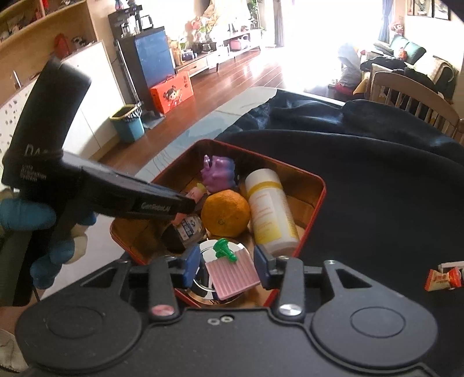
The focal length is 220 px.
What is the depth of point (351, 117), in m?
0.376
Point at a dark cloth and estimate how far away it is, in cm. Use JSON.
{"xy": [390, 217], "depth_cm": 24.5}
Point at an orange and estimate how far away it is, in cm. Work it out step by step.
Pixel: (226, 210)
Opposite edges: (203, 206), (249, 220)
Span in pixels = √((249 − 203)² + (220 − 206)²) = 48 px
Real span ≈ 5.2 cm
Distance from the camera = focal length × real span / span in pixels = 220 × 5.2 / 48 = 23.8 cm
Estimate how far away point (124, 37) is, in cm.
145.7
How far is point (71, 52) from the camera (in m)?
1.172
